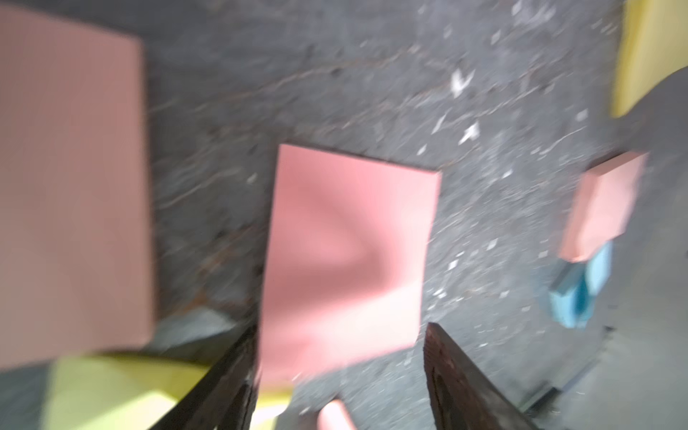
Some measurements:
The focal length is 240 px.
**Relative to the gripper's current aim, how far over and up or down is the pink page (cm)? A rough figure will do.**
0 to the right; 3 up

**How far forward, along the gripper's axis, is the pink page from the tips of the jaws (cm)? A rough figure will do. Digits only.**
2

